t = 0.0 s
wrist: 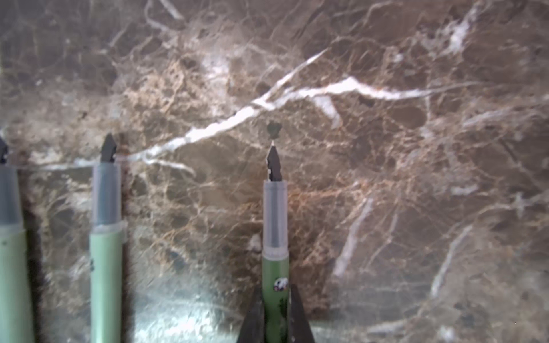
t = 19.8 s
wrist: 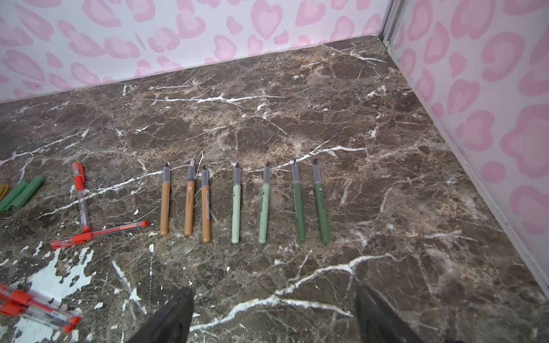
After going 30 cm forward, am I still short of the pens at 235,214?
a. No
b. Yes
a
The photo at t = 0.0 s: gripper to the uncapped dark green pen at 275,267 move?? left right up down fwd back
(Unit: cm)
left by 0.4 cm; up by 1.8 cm; back by 0.6 cm
